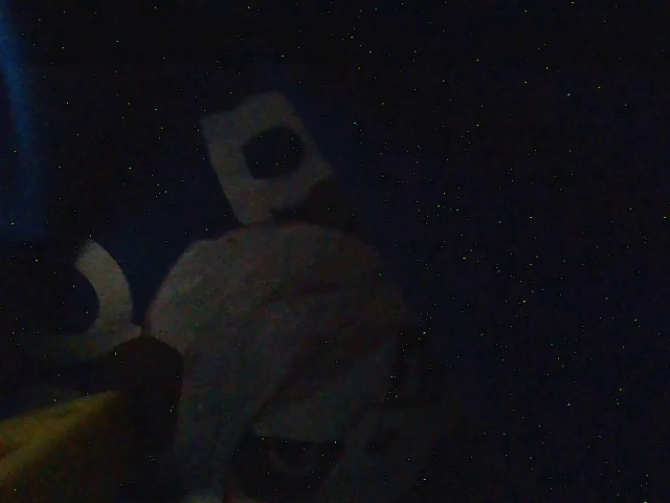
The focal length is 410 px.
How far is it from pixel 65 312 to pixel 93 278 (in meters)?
0.01

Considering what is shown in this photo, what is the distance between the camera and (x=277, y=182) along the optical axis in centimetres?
8.8

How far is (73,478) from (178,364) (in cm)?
2.6

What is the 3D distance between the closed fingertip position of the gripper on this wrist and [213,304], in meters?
0.04

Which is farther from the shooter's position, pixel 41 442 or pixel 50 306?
pixel 50 306

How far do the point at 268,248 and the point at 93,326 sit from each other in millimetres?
43

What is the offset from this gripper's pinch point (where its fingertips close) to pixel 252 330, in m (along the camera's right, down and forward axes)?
(-0.018, -0.019, -0.005)

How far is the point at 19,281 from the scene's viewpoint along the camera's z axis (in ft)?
0.29

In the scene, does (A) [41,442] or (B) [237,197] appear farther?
(B) [237,197]

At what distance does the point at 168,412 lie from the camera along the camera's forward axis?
0.09m

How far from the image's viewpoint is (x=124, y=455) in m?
0.09

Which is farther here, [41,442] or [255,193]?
[255,193]

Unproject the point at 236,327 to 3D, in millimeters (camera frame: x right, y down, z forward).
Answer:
(-21, 15, 88)

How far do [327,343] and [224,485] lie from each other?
4.0 centimetres

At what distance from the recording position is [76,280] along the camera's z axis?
3.50 inches

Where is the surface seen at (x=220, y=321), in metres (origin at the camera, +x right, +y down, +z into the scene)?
(-0.025, 0.014, 0.089)

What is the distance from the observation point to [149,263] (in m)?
0.09

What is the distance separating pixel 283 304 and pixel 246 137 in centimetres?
3.6

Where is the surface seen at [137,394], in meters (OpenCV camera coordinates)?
(-0.043, 0.030, 0.090)

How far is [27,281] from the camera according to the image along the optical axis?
88 millimetres

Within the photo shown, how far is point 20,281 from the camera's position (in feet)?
0.29

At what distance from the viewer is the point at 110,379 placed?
90mm
